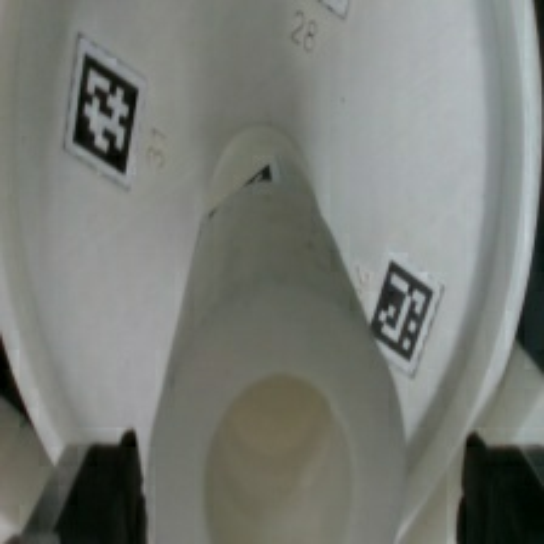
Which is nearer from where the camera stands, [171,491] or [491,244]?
[171,491]

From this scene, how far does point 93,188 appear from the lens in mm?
152

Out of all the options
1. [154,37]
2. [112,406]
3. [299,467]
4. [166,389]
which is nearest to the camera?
[166,389]

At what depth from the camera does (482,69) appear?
0.15 metres

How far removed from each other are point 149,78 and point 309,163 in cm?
6.4

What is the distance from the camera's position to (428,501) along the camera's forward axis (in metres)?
0.17

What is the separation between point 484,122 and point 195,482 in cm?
13.8

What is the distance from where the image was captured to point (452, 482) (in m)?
0.16

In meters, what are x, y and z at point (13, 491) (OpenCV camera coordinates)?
(-0.109, 0.052, 0.159)

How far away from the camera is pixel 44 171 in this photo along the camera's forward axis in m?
0.15

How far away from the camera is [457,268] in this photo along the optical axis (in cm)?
16.1

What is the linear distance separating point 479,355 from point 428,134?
0.06 meters

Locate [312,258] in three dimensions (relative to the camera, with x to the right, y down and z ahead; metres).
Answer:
(0.006, -0.001, 0.068)

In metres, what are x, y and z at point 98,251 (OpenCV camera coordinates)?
(-0.072, -0.004, 0.157)

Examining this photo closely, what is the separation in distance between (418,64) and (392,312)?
0.06 m

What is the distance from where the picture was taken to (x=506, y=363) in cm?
15.7

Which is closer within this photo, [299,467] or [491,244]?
[299,467]

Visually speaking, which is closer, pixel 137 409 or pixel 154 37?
pixel 154 37

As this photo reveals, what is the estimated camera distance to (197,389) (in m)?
0.06

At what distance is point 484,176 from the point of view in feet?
0.51

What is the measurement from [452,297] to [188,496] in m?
0.14

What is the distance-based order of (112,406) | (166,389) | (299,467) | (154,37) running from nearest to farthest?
(166,389) < (299,467) < (154,37) < (112,406)
